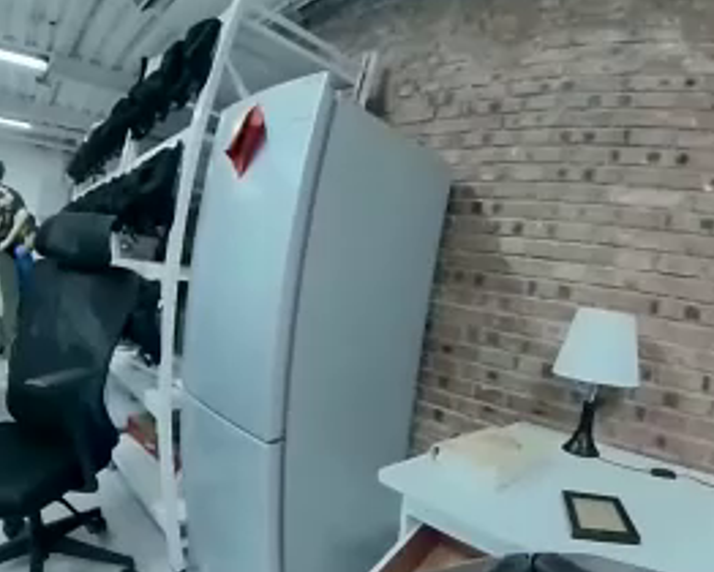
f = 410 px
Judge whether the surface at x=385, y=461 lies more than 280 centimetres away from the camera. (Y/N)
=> N
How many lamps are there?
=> There is one lamp.
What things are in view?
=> Fridge, office chair, shelves, table, lamp, picture frame, brick wall
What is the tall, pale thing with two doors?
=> A fridge
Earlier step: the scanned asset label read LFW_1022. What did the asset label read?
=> LFW_1022
